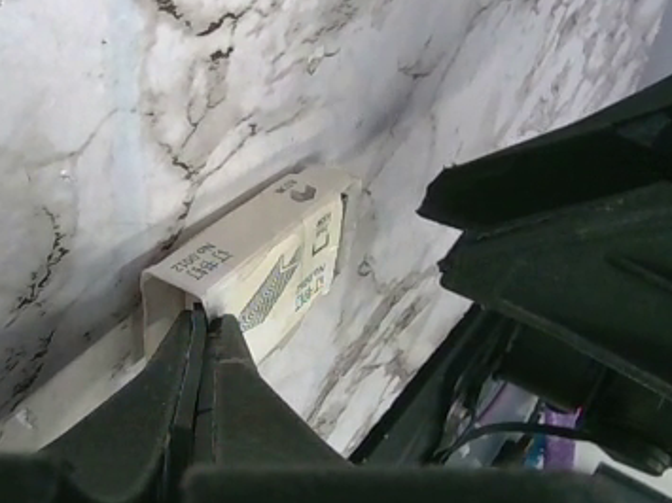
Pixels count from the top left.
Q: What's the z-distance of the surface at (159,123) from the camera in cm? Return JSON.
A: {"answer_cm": 13.4}
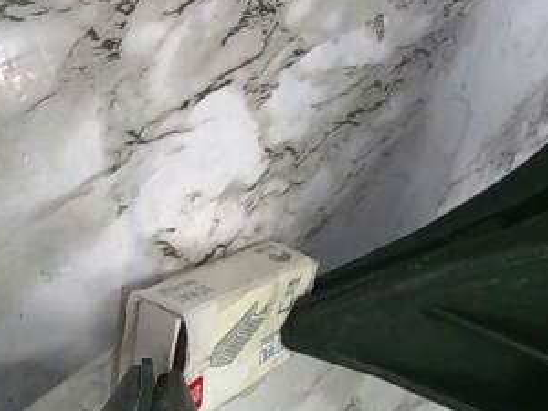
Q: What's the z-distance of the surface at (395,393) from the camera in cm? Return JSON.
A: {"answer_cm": 32.3}
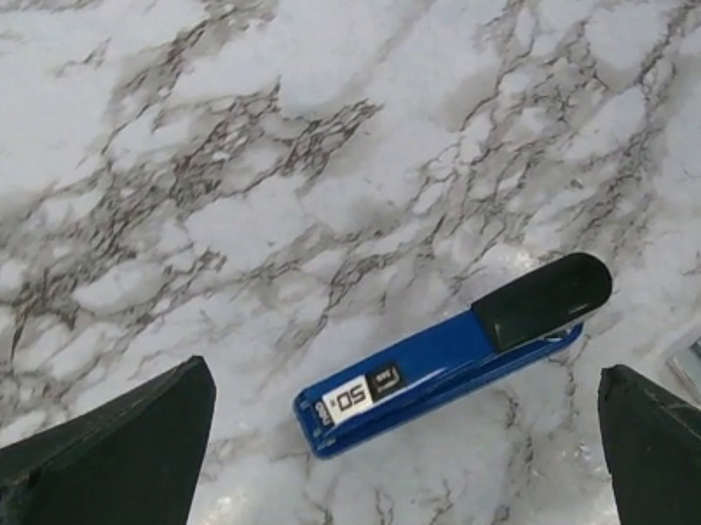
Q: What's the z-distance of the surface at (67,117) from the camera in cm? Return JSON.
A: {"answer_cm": 36.5}
